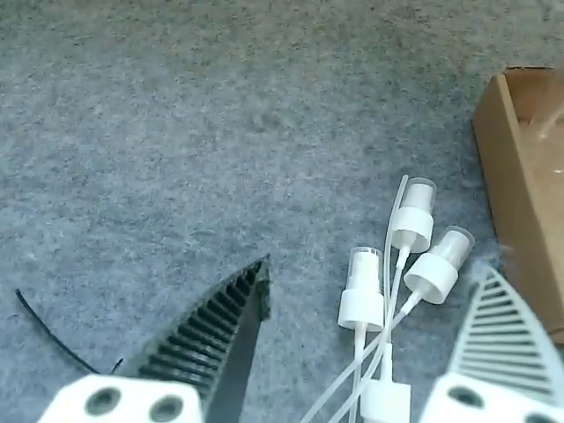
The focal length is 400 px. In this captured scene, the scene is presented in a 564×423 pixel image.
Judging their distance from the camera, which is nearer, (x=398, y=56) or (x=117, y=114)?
(x=117, y=114)

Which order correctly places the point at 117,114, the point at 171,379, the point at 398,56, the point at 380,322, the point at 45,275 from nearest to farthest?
the point at 171,379, the point at 380,322, the point at 45,275, the point at 117,114, the point at 398,56

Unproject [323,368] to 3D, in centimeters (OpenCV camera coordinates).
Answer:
(2.1, 7.9, 20.1)

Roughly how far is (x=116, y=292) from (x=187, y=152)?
97mm

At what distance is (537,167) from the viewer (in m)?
0.254

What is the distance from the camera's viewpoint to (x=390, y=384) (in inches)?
7.18

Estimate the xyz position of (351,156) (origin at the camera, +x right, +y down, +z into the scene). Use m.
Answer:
(0.046, -0.036, 0.259)

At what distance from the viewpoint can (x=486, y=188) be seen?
249 millimetres

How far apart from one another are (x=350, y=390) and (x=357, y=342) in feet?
0.078

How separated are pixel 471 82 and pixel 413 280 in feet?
0.547

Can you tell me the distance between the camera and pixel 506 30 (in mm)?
315

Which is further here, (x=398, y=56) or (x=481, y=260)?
(x=398, y=56)

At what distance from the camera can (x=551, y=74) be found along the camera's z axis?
0.239 metres

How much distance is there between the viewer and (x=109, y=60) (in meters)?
0.298

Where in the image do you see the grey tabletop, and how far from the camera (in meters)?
(176, 133), 0.268 meters

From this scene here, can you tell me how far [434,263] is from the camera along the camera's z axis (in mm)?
209

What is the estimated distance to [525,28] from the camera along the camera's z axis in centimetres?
31.7

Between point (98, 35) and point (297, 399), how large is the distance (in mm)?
297
